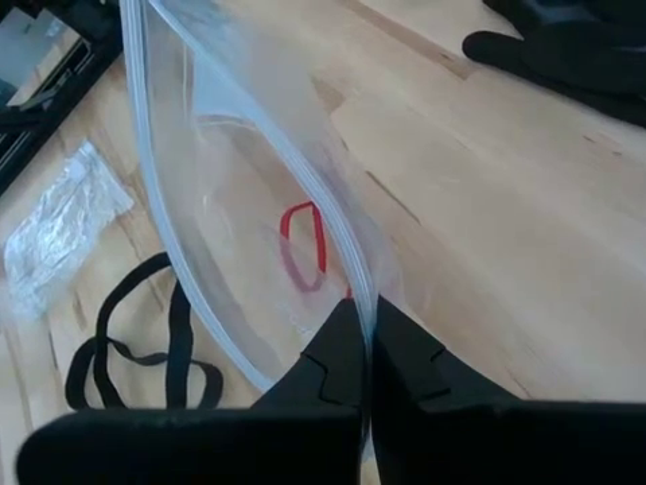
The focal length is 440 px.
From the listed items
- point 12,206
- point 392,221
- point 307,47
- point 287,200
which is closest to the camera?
point 392,221

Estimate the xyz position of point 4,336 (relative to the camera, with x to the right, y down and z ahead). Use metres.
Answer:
(-0.327, 0.096, 0.441)

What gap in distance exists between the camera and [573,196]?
0.22 metres

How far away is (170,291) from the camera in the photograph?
342 mm

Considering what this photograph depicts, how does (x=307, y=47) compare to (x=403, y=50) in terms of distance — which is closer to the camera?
(x=403, y=50)

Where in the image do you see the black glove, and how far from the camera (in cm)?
(643,54), 21.3 cm

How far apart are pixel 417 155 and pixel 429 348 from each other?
215 millimetres

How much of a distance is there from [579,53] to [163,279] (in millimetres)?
316

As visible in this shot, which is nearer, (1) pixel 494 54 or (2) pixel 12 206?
(1) pixel 494 54

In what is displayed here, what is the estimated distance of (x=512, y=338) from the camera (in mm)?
212

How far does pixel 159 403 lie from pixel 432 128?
0.26 metres

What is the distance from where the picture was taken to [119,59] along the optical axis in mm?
520

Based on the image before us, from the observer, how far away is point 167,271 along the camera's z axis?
0.35m

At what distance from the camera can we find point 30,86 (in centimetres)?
62.2

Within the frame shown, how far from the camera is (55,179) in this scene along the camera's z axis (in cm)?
49.7

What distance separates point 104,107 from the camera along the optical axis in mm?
499

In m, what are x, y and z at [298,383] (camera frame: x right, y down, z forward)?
(-0.004, 0.020, 0.063)

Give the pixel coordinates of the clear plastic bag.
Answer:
[242, 160]

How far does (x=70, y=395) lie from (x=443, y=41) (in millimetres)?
386
